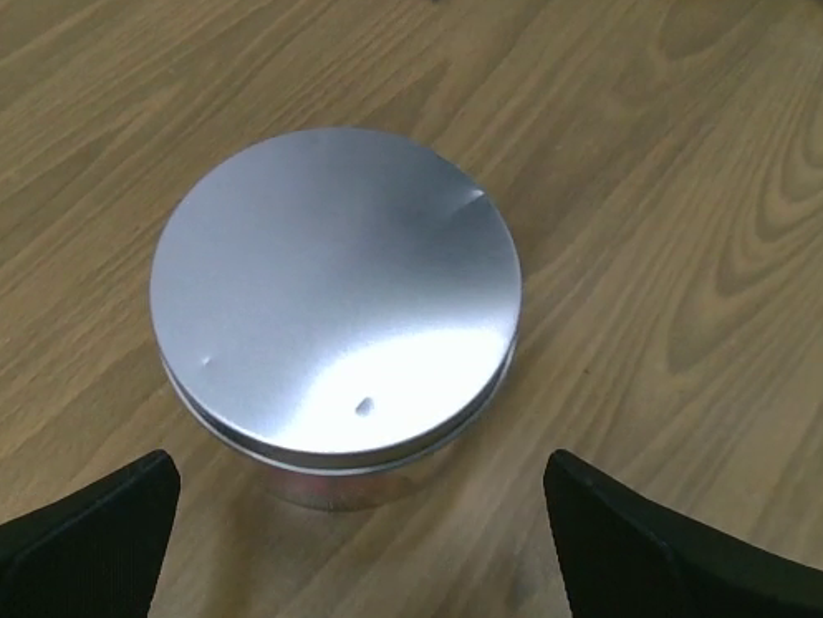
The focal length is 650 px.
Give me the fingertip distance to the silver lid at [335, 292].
Looks like 1.6 inches.
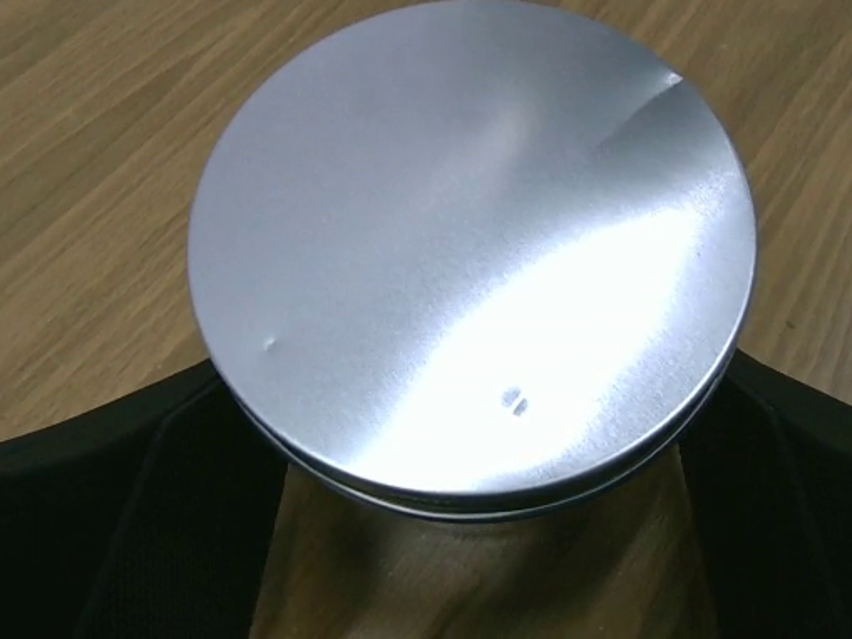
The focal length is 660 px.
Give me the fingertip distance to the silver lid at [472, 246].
Looks like 2.3 inches.
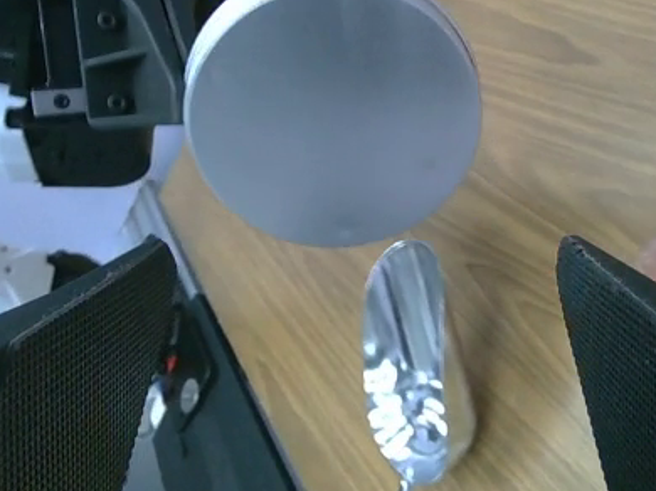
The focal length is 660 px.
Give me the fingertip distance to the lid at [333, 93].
Looks like 1.9 inches.
